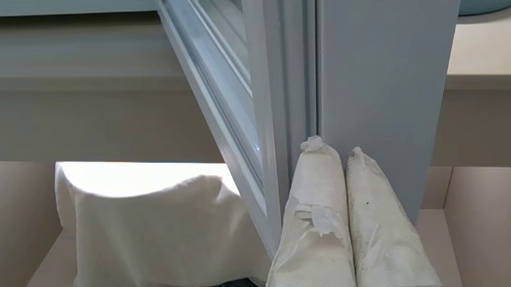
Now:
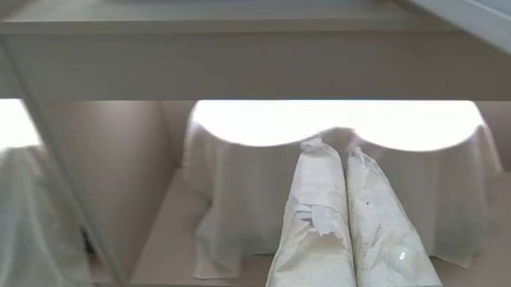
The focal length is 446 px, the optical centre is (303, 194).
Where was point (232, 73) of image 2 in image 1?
[18, 136]
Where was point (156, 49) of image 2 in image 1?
out of view
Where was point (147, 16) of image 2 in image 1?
out of view
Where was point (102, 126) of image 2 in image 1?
out of view
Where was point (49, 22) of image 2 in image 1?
out of view
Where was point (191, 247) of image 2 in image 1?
out of view
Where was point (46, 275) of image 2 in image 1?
out of view
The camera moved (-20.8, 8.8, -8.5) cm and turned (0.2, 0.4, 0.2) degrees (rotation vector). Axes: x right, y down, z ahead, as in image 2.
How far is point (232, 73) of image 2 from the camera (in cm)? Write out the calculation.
Match in image 1: (18, 136)
Lens distortion: small
Without the rotation = (18, 136) rotated by (-0.2, -0.4, -0.2) degrees = (14, 138)
Shift in x = 14 - 232 = -218 px
Pixels from centre = 14 - 303 = -289 px
Depth = (focal length × move right - pixels from centre × move ahead) / shift = (446 × (-20.8) - (-289) × (-8.5)) / (-218) = (-9276.8 - 2456.5) / (-218) = -11733.3 / (-218) = 53.8 cm
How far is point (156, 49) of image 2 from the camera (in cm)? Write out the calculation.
Match in image 1: out of view, so can't triangulate
Depth by eye ≈ 51.3 cm
